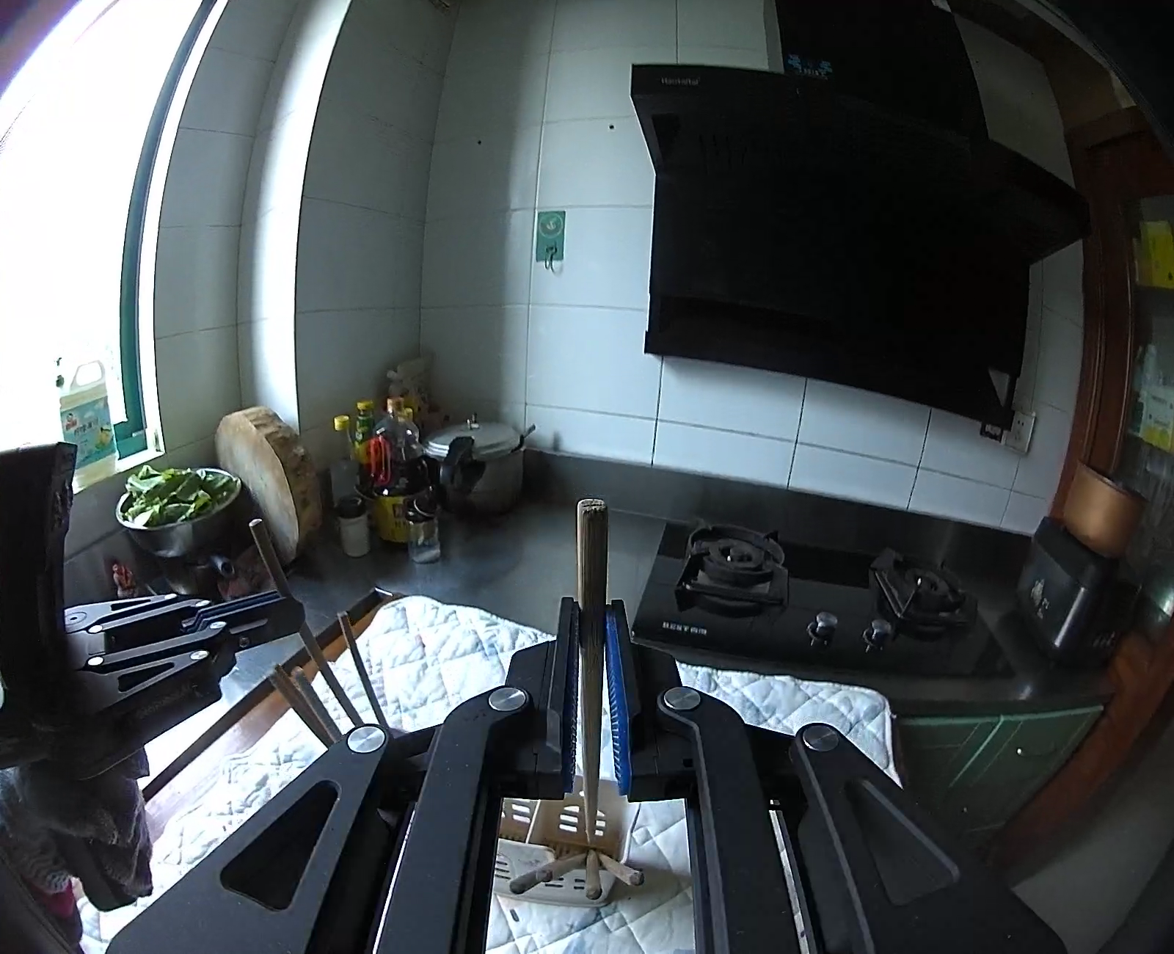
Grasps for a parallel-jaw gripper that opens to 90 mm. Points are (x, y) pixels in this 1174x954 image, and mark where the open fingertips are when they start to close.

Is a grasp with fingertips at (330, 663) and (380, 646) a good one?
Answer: Yes

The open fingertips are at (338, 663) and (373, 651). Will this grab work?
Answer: Yes

